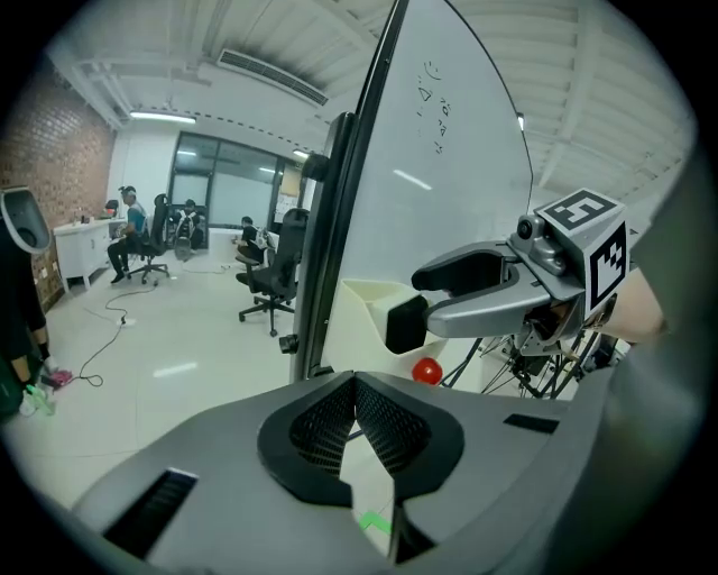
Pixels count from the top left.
i need the depth for the spot at (366, 209)
Answer:
around 17.8 centimeters
Does the gap between the lens and the spot at (256, 180) exceed 150 centimeters? Answer yes or no.
Answer:
yes
which one is more distant the spot at (233, 163) or the spot at (415, 145)
Answer:
the spot at (233, 163)
What distance is the spot at (340, 289) from the camera at?
Answer:
around 18.2 centimeters
Checking: how far is the spot at (224, 240) from the spot at (256, 180)?
Answer:
around 177.6 centimeters
So how far away from us is the spot at (224, 240) in this picture?
Answer:
around 257.7 centimeters
Depth reading at the spot at (432, 371)?
Answer:
around 14.5 centimeters
Next, the distance between the spot at (415, 145) and the spot at (340, 289).
Answer:
around 20.9 centimeters
